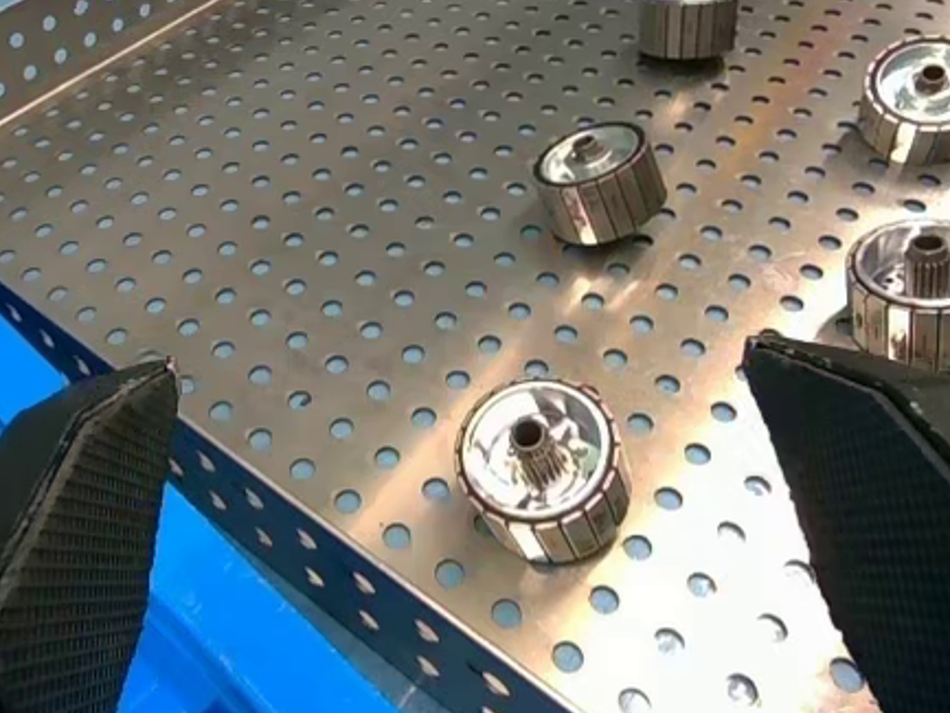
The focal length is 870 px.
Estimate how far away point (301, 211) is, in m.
0.307
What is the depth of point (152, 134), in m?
0.346
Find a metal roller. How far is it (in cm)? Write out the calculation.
Location: (600, 178)
Edge pixels: (542, 203), (656, 165)
Size in pixels = √((656 - 542)² + (203 - 165)²) = 120 px
True size ≈ 3.8 cm
Distance from the camera = focal length × true size / size in pixels = 870 × 3.8 / 120 = 27.6 cm
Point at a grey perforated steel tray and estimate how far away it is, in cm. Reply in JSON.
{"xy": [238, 150], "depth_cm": 33.5}
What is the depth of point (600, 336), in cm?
25.5
